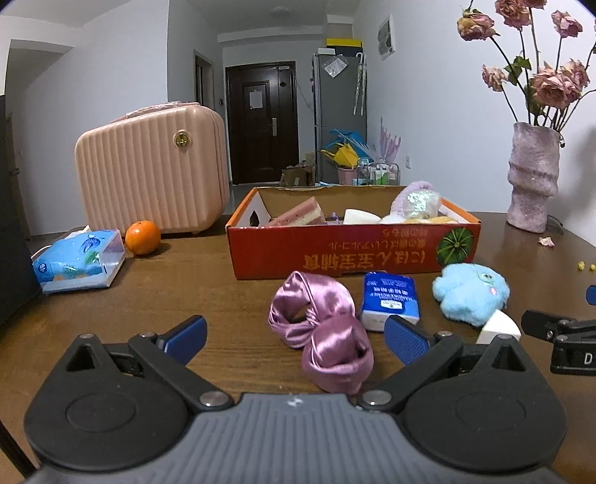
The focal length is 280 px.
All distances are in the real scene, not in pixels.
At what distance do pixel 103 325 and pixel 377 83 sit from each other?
107.70 inches

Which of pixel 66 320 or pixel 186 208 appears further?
pixel 186 208

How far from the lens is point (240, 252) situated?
1.077 ft

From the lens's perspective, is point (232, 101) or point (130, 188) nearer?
point (130, 188)

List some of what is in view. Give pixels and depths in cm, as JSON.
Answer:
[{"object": "purple satin scrunchie", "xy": [322, 329], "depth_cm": 18.3}]

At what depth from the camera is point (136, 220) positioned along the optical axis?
0.468m

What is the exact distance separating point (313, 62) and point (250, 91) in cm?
196.8

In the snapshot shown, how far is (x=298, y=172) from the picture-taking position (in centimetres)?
417.5

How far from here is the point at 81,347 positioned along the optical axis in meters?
0.072

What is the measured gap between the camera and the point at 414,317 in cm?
22.8

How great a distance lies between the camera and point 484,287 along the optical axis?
9.33 inches

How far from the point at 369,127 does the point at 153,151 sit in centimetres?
272.6

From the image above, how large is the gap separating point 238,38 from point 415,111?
11.733 ft

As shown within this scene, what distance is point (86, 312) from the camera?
10.79 inches

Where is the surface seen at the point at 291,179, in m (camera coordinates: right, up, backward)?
(-0.078, 1.073, -4.204)

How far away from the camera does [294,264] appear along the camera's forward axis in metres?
0.334

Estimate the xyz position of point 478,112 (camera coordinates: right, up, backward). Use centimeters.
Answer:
(75.9, 57.3, -87.7)

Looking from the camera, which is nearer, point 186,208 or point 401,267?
point 401,267
